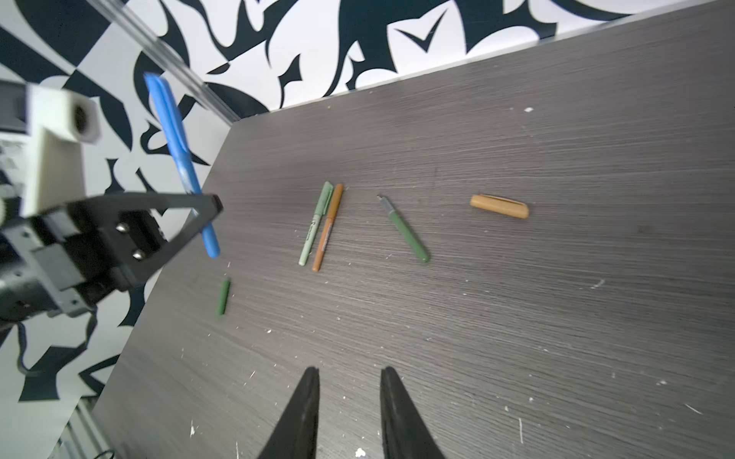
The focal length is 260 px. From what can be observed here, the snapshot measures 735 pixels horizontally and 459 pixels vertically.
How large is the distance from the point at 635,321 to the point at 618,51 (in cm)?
29.7

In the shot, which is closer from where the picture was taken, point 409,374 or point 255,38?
point 409,374

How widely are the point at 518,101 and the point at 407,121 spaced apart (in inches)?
6.02

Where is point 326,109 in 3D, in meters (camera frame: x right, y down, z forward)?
(-0.052, -0.246, 0.548)

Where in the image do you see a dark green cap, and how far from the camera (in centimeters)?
(223,297), 45.8 centimeters

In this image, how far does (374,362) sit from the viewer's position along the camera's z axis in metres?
0.296

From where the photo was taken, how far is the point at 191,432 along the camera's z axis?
15.12 inches

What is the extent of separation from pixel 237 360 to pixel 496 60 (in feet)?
1.901

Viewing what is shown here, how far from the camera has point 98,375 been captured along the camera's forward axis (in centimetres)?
59.1

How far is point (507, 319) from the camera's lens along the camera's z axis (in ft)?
0.824

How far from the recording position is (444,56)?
449 mm

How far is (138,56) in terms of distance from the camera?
60.8 cm

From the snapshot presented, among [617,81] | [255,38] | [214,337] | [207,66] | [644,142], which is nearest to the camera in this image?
[644,142]

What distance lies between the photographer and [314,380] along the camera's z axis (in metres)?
0.086

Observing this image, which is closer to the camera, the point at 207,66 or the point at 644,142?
the point at 644,142

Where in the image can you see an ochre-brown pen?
(328, 227)

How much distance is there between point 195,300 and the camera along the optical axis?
1.661ft

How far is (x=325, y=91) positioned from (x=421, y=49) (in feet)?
0.771

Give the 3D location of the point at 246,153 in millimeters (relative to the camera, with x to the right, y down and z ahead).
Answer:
(-261, -183, 642)
